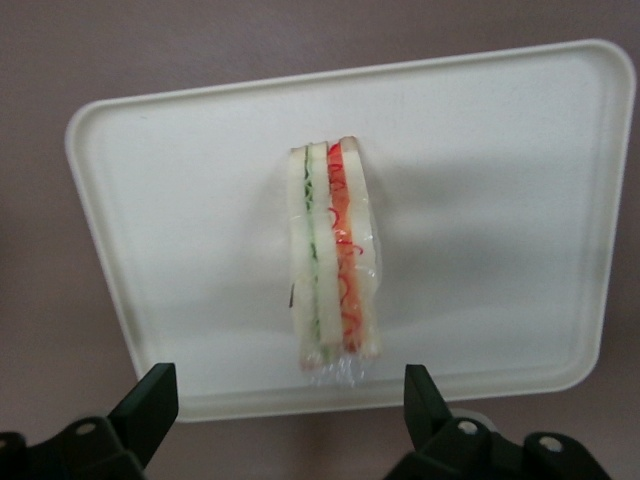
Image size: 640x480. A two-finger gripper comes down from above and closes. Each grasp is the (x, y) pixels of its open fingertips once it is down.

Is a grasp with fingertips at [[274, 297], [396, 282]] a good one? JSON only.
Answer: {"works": true}

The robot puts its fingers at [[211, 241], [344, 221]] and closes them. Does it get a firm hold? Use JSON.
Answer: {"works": false, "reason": "finger_hits_object"}

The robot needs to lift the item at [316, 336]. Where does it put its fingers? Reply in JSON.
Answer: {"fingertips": [[264, 275], [402, 249]]}

